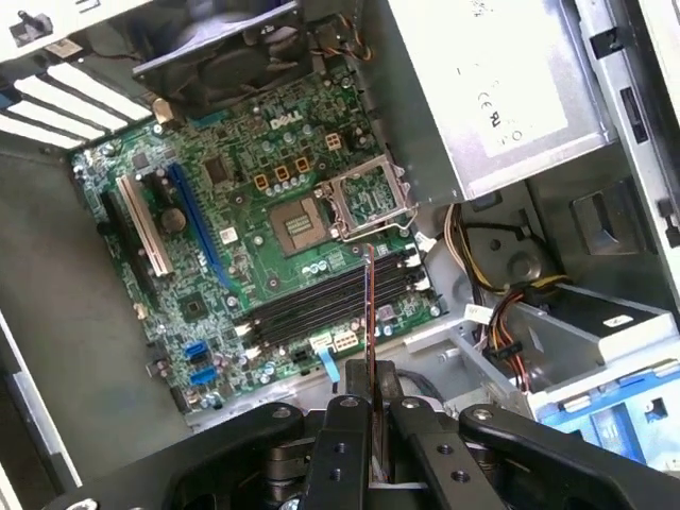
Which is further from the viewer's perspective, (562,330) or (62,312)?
(62,312)

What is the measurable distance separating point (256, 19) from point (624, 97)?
180 mm

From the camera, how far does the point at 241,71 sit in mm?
254

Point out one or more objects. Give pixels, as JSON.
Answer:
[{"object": "ram", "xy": [369, 308]}]

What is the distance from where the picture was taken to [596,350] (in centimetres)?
21.8

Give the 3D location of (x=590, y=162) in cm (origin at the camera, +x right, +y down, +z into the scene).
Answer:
(14.9, -5.8, 24.8)

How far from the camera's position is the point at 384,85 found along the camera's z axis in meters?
0.286

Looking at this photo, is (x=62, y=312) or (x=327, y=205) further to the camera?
(x=327, y=205)

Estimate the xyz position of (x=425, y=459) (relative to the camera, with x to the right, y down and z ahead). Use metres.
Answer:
(0.017, 0.041, 0.086)

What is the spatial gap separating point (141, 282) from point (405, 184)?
0.233 meters

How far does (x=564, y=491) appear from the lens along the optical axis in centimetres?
8.8

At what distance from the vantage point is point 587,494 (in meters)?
0.083

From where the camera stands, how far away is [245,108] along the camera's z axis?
346 millimetres

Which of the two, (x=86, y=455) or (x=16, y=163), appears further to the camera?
(x=16, y=163)

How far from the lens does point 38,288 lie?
0.886ft

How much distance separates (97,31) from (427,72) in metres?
0.159

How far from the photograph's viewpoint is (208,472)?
3.50 inches

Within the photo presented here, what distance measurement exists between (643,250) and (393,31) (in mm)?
170
